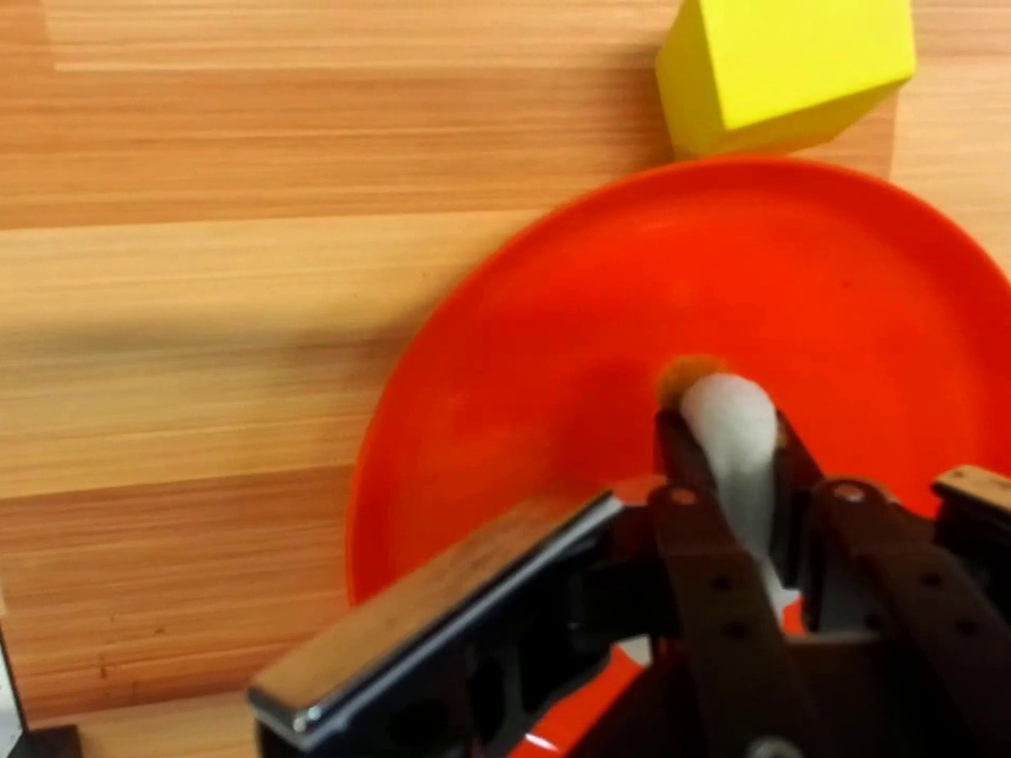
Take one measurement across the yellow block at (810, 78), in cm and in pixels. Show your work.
Actual size: about 5.2 cm
Edges: (658, 78), (909, 78)
Apparent size = 909 - 658 = 251 px
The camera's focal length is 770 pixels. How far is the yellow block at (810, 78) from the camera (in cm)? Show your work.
Distance = focal length * actual size / apparent size = 770 * 5.2 / 251 = 16.0 cm
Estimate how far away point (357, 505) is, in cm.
17.8
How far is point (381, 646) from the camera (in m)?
0.092
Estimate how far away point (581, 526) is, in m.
0.117
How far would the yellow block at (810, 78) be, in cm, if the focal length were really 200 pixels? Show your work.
Distance = focal length * actual size / apparent size = 200 * 5.2 / 251 = 4.1 cm
